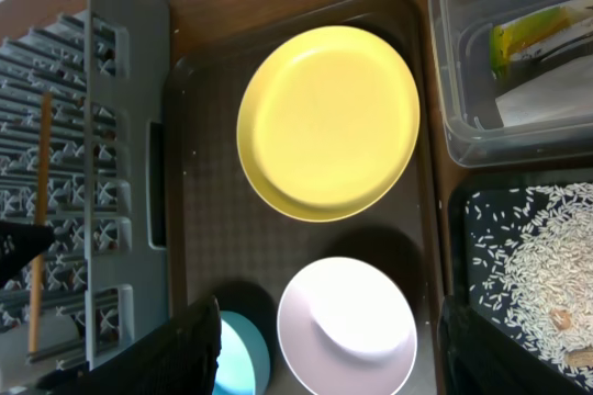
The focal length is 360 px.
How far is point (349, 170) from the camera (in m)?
0.34
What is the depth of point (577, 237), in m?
0.27
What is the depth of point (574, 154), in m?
0.27
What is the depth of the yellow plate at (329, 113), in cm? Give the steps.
Real size ≈ 18.5 cm
Edges: (328, 26), (328, 219)
Size in pixels = 219 - 26 = 193 px
Depth = focal length · real size / size in pixels = 360 · 18.5 / 193 = 34.5 cm
